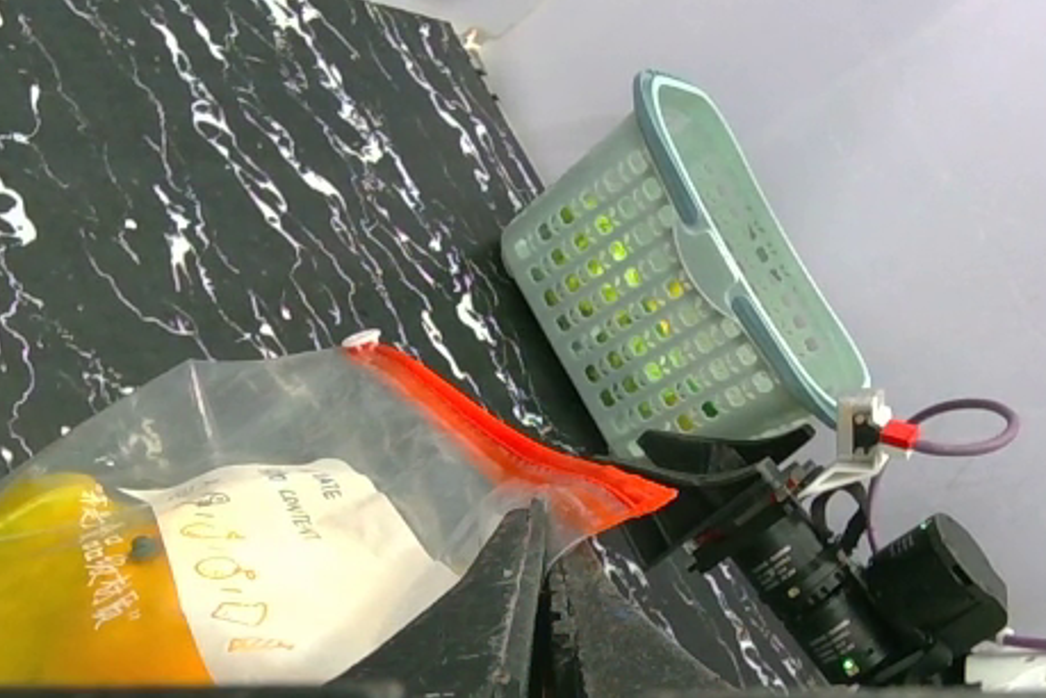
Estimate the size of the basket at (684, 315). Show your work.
True span ≈ 23.1 cm
Edges: (591, 153), (756, 437)
Span in pixels = √((756 − 591)² + (437 − 153)²) = 328 px
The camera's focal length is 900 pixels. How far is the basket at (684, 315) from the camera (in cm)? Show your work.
Depth = focal length × true span ÷ span in pixels = 900 × 23.1 ÷ 328 = 63.4 cm
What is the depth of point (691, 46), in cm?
83.5
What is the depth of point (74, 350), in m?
0.377
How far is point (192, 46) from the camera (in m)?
0.530
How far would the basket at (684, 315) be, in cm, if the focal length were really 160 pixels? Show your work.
Depth = focal length × true span ÷ span in pixels = 160 × 23.1 ÷ 328 = 11.3 cm
